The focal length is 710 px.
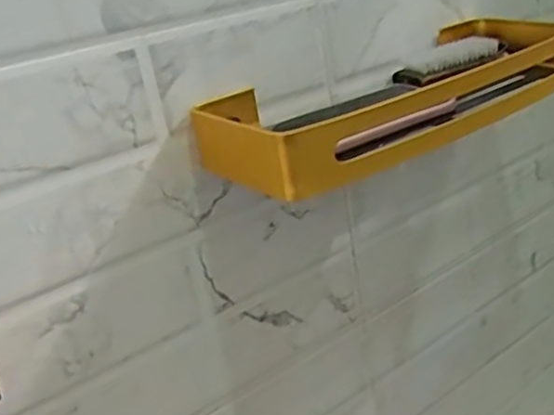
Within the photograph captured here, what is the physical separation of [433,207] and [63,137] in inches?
14.00

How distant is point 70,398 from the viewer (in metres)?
0.511

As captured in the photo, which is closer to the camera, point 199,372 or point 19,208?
point 19,208

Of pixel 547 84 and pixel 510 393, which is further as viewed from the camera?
pixel 510 393

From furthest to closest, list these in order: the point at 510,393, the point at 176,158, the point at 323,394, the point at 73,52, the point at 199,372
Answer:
the point at 510,393 > the point at 323,394 > the point at 199,372 > the point at 176,158 > the point at 73,52

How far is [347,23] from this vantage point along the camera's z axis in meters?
0.570

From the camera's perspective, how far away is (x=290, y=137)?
428mm

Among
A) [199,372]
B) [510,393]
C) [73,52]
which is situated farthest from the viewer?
[510,393]

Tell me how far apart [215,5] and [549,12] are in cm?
40.8

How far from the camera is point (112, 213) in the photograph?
1.626ft

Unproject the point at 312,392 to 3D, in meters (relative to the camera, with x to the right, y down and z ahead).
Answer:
(0.033, 0.166, 0.645)

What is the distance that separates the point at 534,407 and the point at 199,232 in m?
0.529

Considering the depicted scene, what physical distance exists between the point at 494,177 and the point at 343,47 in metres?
0.250

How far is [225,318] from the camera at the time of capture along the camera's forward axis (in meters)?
0.572

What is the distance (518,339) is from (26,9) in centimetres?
64.4

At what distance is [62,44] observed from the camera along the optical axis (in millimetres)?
452

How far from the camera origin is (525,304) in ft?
2.706

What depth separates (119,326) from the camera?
0.519 meters

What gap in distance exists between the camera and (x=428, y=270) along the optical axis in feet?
2.290

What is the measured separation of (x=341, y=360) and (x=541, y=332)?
327 mm

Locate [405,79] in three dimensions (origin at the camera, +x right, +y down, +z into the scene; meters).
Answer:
(0.110, -0.109, 0.592)

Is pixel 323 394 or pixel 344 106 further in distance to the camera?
pixel 323 394

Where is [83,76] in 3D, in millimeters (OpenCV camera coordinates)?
(-122, -84, 464)
